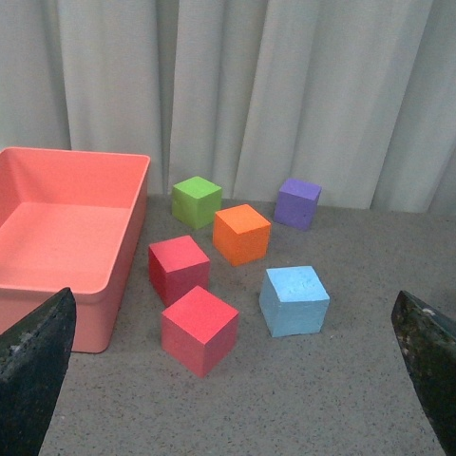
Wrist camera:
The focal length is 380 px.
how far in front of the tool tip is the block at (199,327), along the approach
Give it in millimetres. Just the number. 206
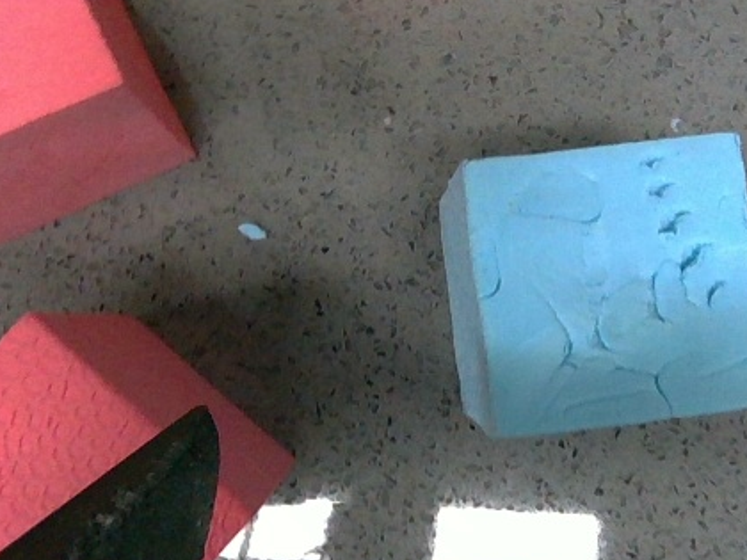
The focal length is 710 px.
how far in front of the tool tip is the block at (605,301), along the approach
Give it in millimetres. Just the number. 47
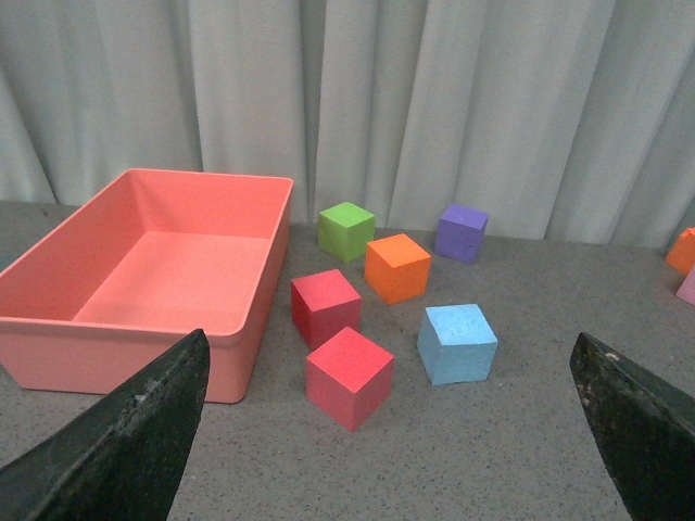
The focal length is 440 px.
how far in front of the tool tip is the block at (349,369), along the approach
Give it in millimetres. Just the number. 212
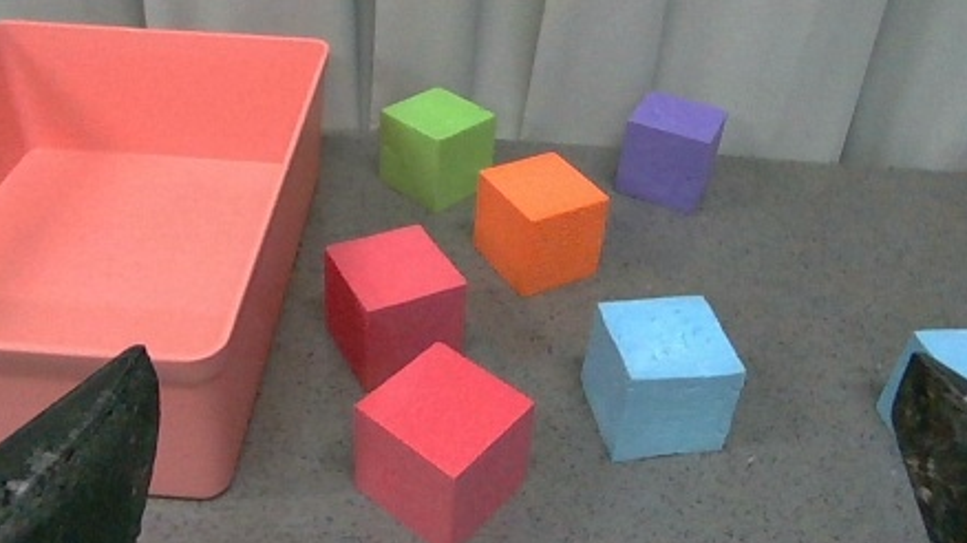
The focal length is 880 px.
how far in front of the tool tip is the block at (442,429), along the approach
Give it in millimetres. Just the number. 212
